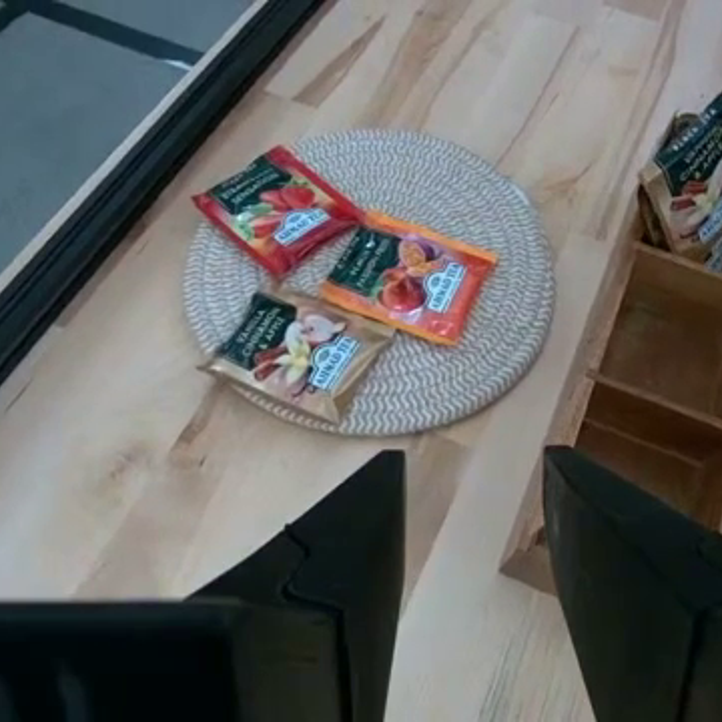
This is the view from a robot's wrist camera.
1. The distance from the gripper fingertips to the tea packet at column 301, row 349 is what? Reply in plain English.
It's 8.7in.
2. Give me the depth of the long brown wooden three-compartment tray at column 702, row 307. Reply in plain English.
It's 12.8in away.
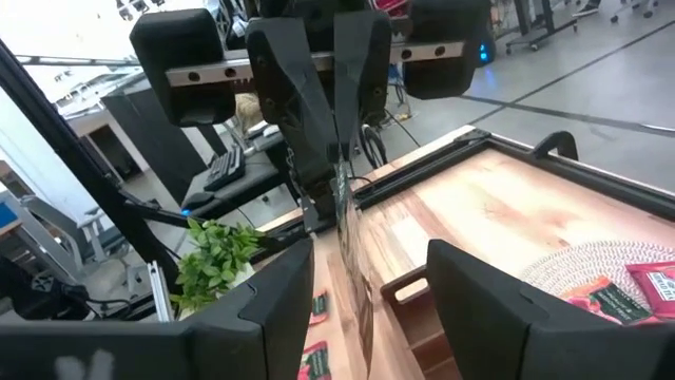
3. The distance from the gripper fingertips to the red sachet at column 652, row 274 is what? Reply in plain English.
It's 14.4in.
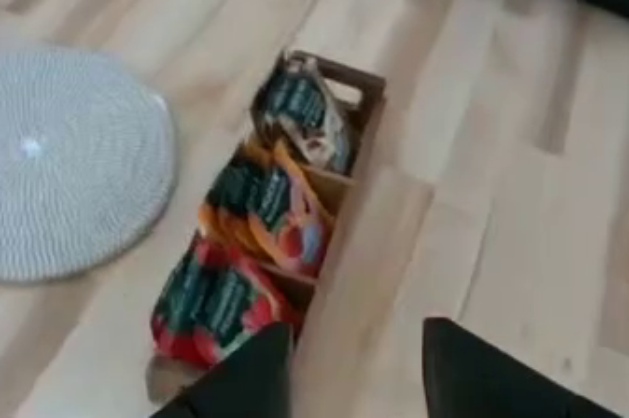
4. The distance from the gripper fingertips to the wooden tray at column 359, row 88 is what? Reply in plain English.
It's 13.3in.
